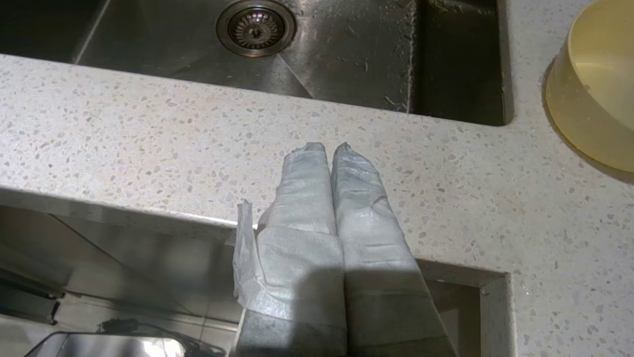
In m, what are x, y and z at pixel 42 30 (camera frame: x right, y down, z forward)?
(-0.323, -0.174, 0.456)

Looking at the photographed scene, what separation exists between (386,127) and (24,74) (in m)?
0.246

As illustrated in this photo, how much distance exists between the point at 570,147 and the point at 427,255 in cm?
11.7

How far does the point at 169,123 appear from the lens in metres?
0.252

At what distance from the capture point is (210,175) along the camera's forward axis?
0.780ft

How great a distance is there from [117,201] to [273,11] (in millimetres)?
433

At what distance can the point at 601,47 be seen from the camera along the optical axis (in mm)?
282

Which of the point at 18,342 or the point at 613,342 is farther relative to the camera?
the point at 18,342

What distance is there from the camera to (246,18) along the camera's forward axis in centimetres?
57.1

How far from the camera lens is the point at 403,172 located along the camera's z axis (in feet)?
0.796

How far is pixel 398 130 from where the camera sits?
0.255 meters

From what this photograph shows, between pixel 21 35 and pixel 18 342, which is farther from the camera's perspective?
pixel 18 342

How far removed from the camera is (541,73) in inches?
11.19

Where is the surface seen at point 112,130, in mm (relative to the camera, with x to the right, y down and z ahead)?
(-129, -30, 249)

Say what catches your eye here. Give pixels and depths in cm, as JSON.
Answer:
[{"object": "round yellow plastic bowl", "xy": [628, 82], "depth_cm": 28.2}, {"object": "speckled cream counter", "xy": [134, 126], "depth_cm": 25.1}]

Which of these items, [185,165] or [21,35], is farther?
[21,35]

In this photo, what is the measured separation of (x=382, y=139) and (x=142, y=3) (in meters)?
0.491

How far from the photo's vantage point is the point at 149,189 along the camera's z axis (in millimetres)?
232
